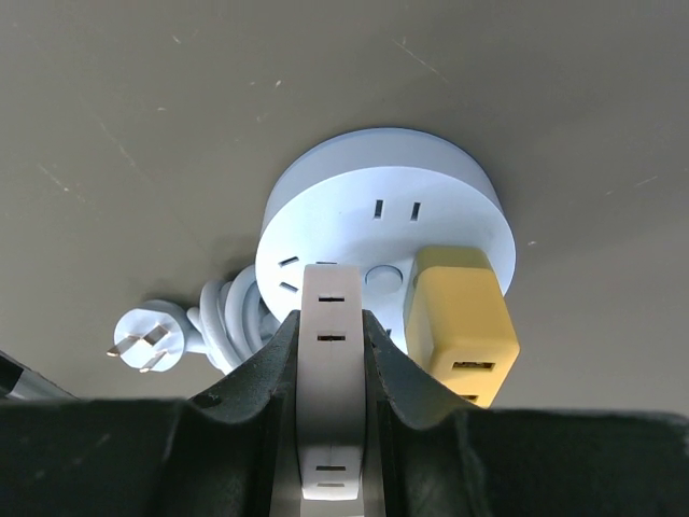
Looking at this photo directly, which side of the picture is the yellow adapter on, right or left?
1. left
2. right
2
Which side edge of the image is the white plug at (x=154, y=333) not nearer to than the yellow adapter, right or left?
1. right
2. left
1
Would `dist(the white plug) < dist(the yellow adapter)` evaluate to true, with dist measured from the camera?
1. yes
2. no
2
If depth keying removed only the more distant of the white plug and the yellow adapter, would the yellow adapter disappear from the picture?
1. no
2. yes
1
